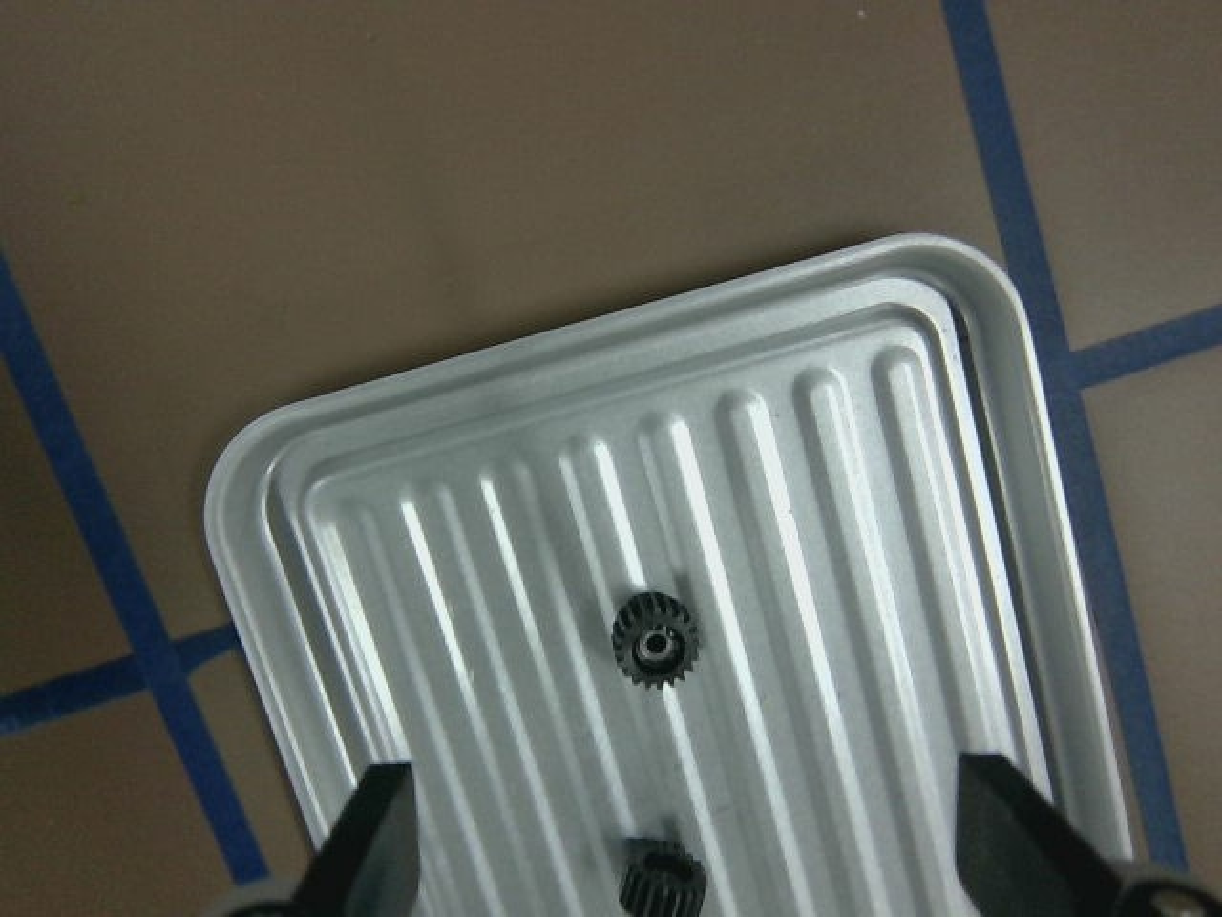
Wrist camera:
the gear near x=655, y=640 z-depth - 219 mm
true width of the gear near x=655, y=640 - 21 mm
